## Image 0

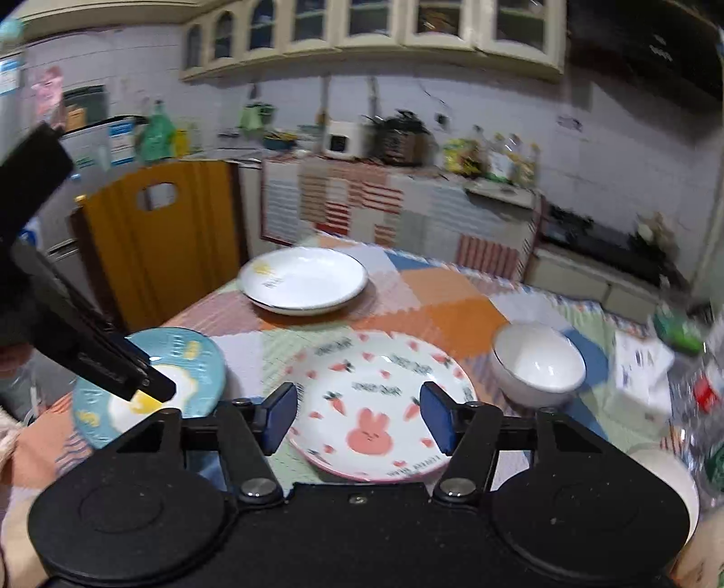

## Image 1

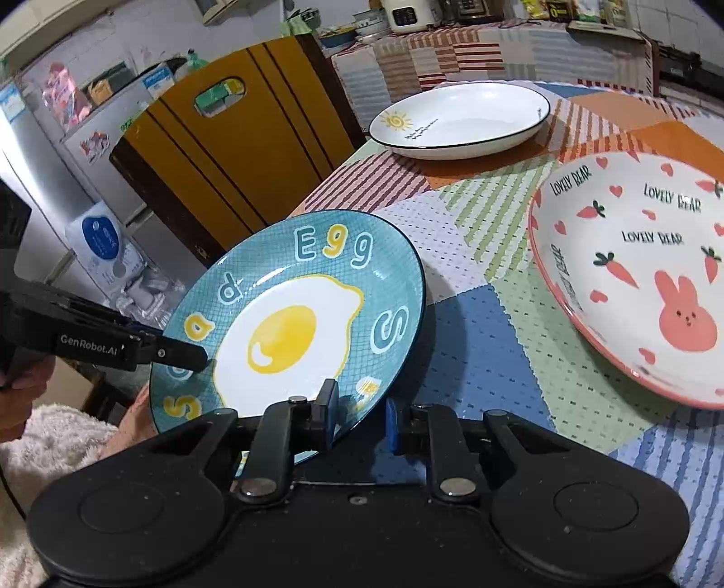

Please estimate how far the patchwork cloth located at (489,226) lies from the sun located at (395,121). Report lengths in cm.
23.1cm.
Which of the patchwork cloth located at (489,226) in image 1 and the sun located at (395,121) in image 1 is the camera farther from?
The sun.
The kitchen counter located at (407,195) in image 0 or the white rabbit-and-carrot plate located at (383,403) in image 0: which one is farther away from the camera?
The kitchen counter.
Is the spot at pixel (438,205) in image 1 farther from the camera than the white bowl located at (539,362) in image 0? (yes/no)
No.
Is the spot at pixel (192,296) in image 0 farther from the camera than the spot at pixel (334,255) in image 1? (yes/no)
Yes.
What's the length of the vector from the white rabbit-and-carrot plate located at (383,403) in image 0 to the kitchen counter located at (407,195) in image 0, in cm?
117.3cm.
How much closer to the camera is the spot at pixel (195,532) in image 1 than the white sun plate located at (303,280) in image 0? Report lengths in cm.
52.9cm.
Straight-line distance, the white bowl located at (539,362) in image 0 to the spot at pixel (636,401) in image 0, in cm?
14.6cm.
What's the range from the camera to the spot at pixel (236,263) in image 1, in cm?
26.9cm.
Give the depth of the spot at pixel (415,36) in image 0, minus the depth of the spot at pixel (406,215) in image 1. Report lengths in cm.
82.3cm.
